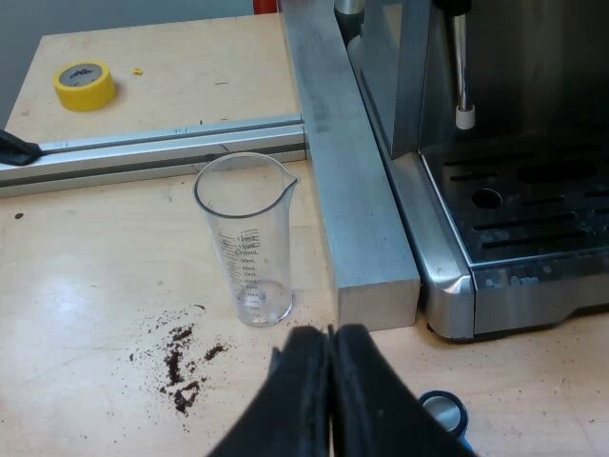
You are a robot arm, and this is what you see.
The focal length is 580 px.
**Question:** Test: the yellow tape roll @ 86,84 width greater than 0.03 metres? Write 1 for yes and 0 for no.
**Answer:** 1

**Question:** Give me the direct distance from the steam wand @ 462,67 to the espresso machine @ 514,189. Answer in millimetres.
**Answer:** 88 millimetres

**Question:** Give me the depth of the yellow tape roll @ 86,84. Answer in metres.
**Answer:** 0.555 metres

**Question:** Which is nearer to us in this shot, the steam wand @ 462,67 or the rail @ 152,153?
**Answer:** the steam wand

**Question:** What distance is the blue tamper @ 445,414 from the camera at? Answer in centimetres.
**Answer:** 32.3 centimetres

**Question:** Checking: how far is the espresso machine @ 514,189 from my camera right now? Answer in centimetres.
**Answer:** 38.6 centimetres

